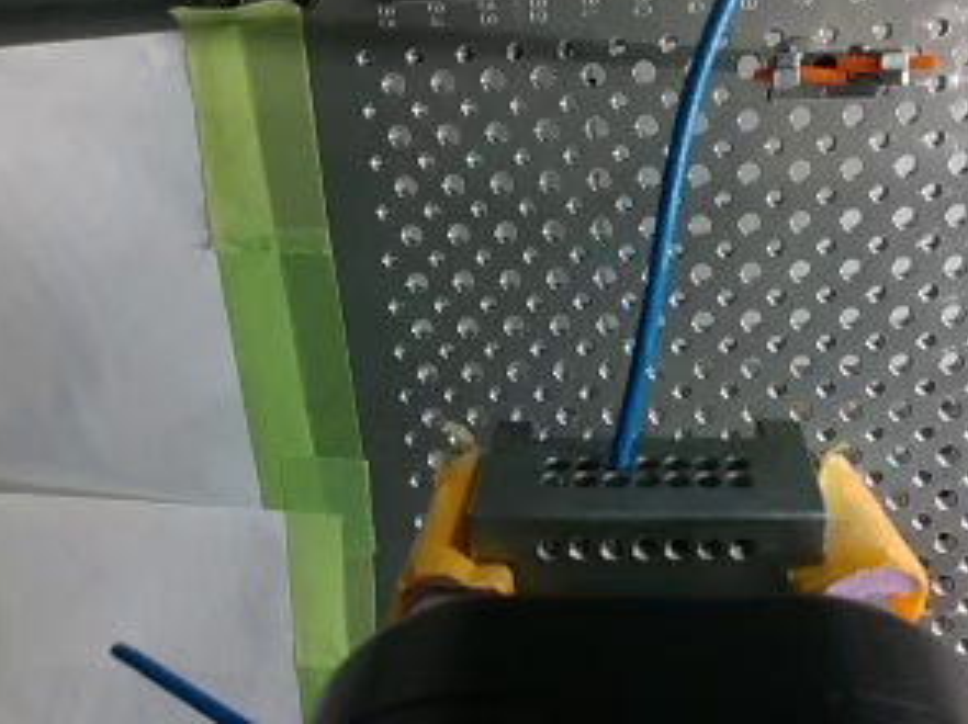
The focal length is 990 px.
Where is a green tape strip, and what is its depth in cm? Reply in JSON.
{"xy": [245, 41], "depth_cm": 39.5}
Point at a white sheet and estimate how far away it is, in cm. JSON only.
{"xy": [64, 577], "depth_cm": 48.2}
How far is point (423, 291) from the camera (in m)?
0.418
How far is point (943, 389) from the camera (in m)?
0.408
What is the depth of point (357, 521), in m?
0.452
